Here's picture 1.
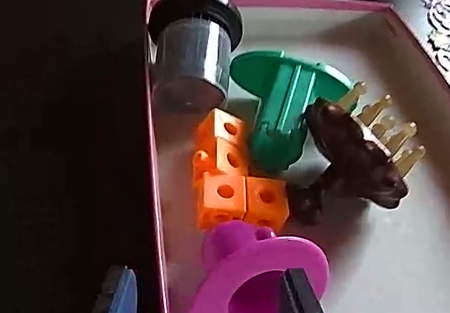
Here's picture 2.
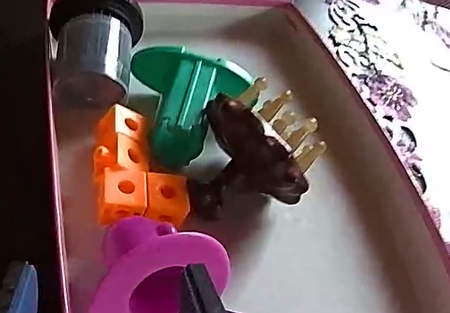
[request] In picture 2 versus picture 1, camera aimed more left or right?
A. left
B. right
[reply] B.
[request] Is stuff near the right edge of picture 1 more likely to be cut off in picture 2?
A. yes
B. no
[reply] B.
